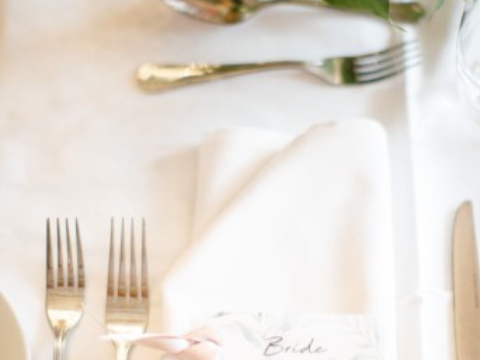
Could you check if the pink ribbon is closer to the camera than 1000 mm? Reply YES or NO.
YES
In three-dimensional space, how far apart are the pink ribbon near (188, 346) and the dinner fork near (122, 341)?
approx 38 mm
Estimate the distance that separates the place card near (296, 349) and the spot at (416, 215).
That's roughly 130 mm.
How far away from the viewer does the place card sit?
Approximately 621 mm.
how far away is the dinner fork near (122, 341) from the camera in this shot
I'd estimate 620 mm.
